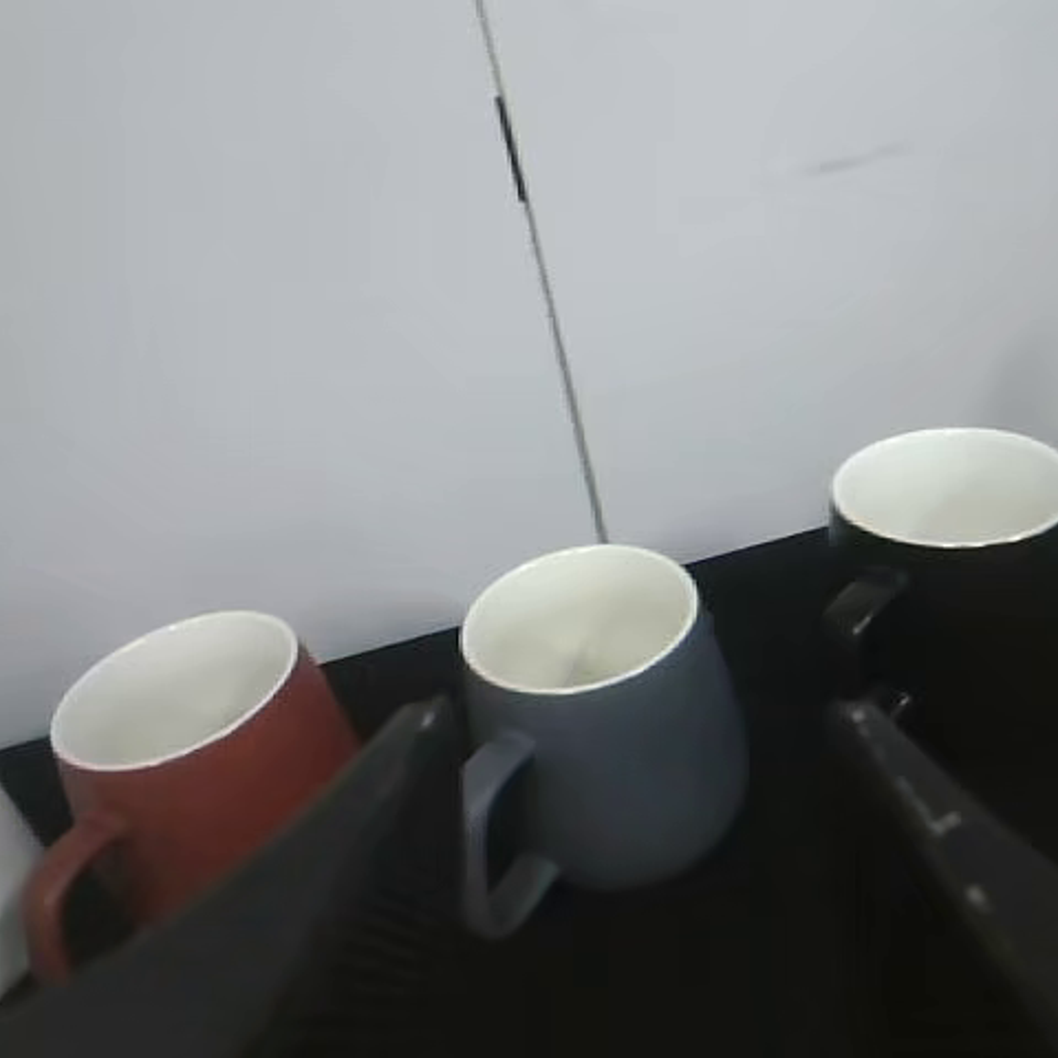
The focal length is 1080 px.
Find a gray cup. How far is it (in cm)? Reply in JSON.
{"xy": [620, 770], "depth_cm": 31.7}
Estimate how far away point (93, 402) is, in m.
0.440
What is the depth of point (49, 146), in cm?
40.0
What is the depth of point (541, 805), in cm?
32.6
